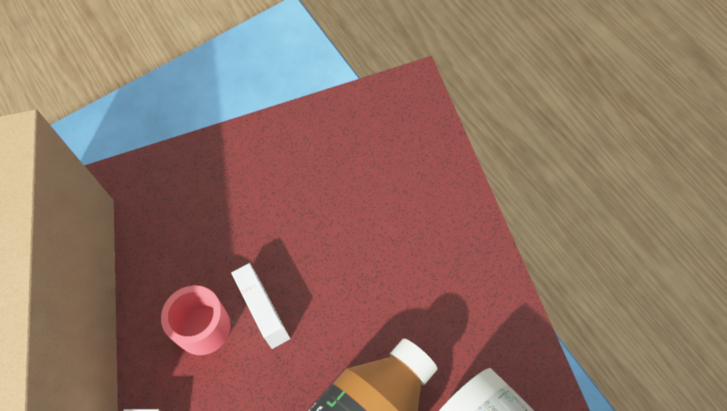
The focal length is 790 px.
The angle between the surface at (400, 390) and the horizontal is 42°.
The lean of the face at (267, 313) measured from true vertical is 90°.
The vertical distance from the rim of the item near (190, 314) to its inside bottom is 30 millimeters.
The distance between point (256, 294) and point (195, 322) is 59 millimeters.
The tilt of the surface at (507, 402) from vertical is 52°.
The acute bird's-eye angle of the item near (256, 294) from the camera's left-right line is 61°.
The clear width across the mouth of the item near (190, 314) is 33 millimeters.
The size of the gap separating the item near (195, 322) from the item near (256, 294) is 16 millimeters.
